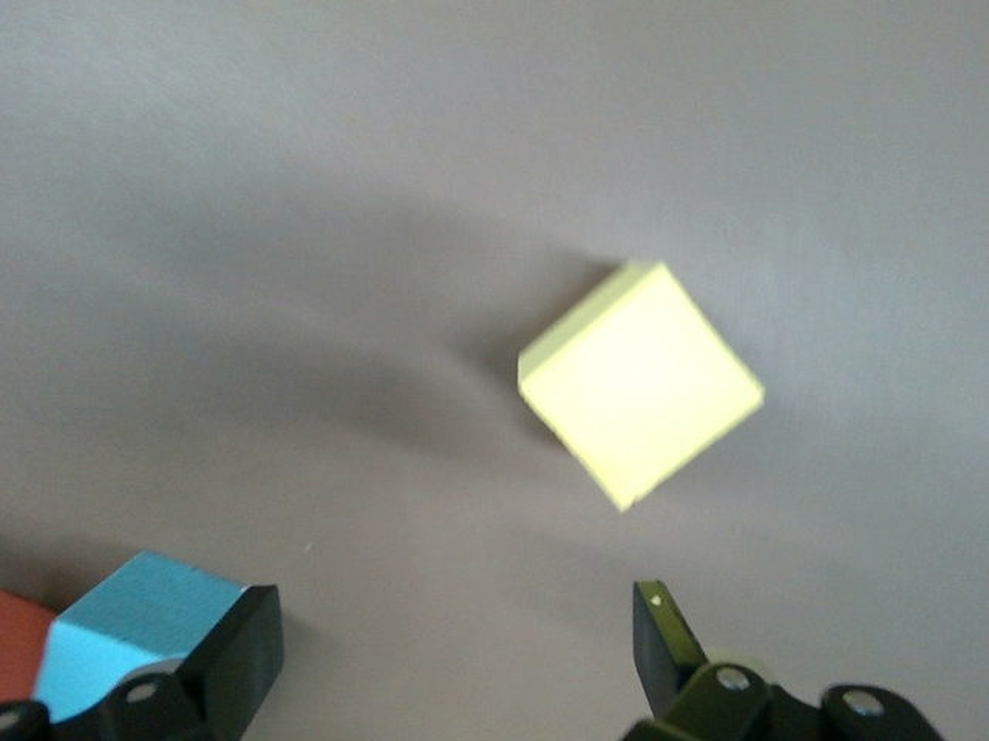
If the yellow block at (634, 378) were removed, would the number of items to the right of the gripper, from the camera's view, go down?
Options: no | yes

yes

Shifting my gaze from the yellow block at (634, 378) to the light blue block at (152, 610) in this shot, do my eyes move right or left?
Options: right | left

left

After spinning the image half a turn, is the light blue block at (152, 610) on the left-hand side?
Options: yes | no

no

